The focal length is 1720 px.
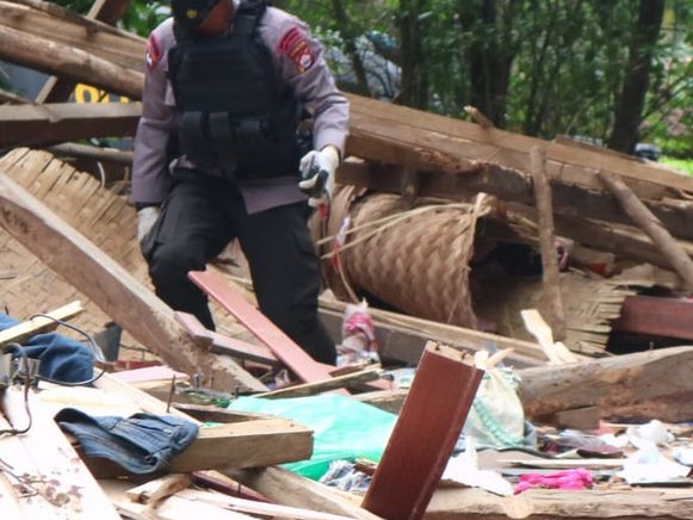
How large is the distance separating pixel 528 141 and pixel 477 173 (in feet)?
1.10

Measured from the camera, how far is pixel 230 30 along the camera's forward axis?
247 inches

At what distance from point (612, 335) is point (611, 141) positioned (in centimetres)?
428

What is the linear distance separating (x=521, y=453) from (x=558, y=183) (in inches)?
134

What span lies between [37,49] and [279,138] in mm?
1453

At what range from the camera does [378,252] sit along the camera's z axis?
8.94 meters

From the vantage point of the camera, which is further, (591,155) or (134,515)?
(591,155)

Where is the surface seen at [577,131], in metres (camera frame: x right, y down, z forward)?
(1.78, -0.99, 13.16)

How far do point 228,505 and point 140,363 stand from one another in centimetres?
297

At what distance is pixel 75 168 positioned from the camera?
9.34 meters

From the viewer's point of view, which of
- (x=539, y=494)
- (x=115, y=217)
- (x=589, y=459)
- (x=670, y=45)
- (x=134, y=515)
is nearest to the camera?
(x=134, y=515)

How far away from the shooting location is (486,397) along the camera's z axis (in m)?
5.71

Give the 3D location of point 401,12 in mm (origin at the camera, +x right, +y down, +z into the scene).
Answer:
(389, -1757, 12172)

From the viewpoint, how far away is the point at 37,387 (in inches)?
149

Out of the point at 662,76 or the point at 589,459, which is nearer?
the point at 589,459

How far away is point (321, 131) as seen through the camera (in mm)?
6299

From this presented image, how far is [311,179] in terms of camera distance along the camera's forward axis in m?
6.08

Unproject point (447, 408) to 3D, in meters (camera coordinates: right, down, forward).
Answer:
(0.23, 0.34, 3.91)

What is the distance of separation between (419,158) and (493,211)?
1.66 feet

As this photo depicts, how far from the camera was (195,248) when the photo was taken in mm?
6442

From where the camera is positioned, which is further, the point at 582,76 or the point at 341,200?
the point at 582,76

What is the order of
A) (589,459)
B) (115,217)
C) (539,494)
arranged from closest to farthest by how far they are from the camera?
(539,494) < (589,459) < (115,217)

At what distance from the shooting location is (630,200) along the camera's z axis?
872 centimetres
